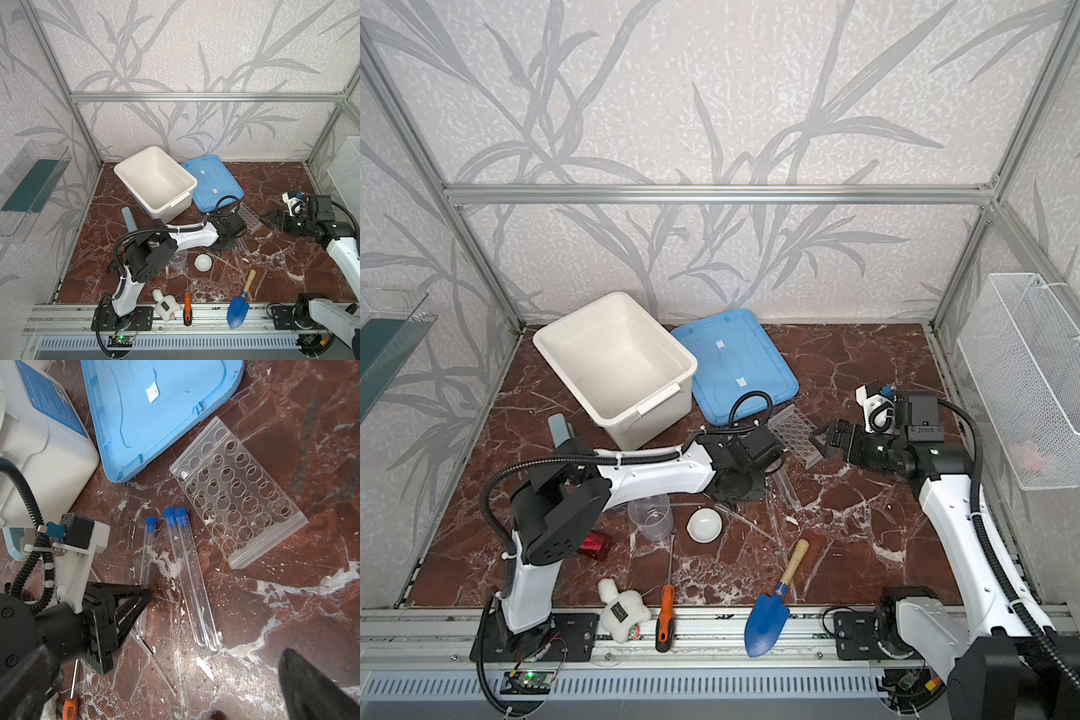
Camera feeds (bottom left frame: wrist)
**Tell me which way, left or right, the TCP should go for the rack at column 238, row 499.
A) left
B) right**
B) right

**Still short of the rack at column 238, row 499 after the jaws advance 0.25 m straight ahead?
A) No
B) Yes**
A) No

